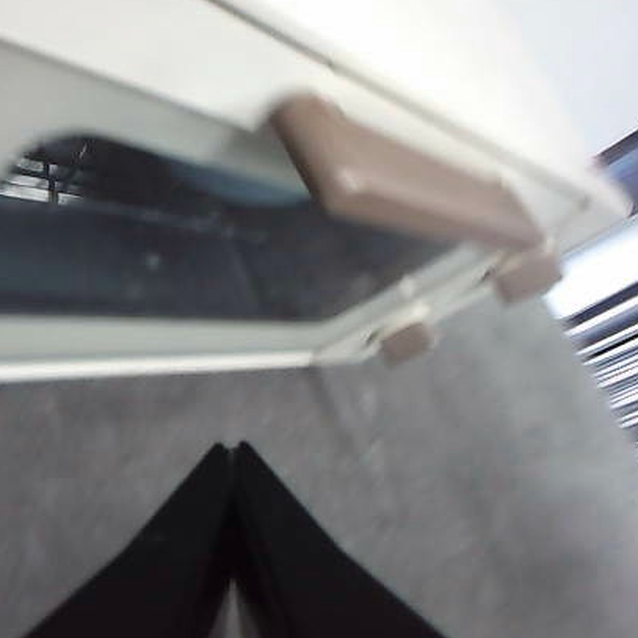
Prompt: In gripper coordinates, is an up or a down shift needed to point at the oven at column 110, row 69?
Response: Up.

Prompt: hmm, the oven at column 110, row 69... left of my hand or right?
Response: Left.

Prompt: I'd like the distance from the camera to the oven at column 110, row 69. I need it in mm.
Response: 132mm.

